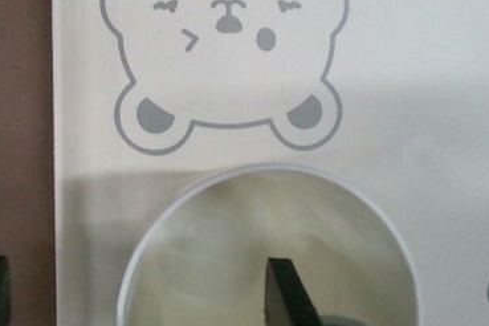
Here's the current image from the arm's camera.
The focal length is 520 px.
Input: Identify whether the tray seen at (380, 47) is left or right of the gripper in the image.
Output: Right.
Input: Suppose you drive the end effector forward by 82 millimetres. Would you still come up short of the tray? Answer yes or no.
Output: No.
